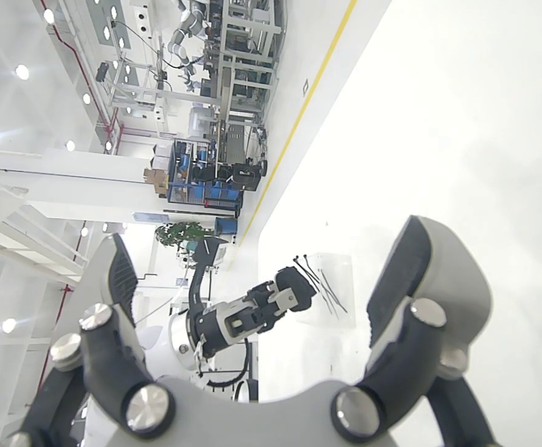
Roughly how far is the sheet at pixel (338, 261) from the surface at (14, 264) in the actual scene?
approx 684.7cm
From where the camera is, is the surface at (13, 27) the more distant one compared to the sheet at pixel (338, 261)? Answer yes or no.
Yes.
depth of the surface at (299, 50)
Somewhere near 287.9cm.
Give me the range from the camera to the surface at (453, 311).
It's about 7.9cm away.
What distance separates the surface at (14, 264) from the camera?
Around 499.5cm.
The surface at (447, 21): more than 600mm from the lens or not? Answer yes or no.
No.
